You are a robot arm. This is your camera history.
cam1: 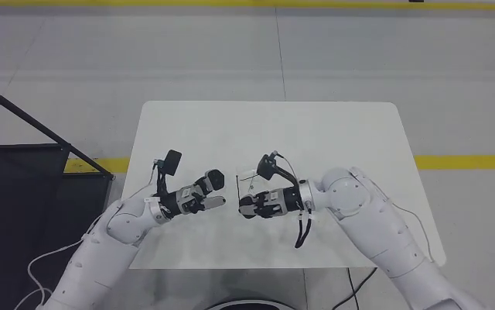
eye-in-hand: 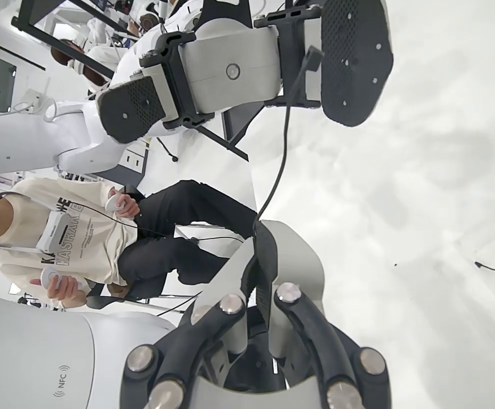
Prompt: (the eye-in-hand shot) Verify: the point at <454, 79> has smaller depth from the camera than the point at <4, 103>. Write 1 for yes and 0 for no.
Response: 1

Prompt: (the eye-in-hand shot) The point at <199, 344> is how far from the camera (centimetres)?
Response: 6.8 cm

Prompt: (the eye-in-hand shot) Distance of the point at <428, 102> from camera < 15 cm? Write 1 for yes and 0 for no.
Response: 0

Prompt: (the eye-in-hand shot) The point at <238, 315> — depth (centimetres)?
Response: 7.7 cm

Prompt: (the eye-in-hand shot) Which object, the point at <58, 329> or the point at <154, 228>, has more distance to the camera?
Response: The point at <154, 228>

